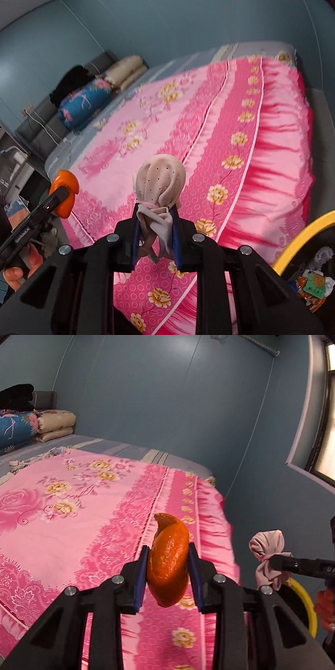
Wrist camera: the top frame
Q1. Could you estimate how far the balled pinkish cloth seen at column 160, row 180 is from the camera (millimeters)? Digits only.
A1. 115

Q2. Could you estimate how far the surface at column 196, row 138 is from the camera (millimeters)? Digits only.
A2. 499

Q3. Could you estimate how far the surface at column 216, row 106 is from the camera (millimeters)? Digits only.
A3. 530

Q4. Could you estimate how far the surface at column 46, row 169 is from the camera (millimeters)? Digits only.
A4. 1386

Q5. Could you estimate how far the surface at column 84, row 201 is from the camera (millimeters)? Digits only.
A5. 595

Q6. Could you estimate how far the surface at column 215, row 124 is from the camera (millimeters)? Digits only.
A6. 488

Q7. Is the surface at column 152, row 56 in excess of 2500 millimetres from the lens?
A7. nope

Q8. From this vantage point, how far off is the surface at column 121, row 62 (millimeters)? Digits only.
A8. 1666

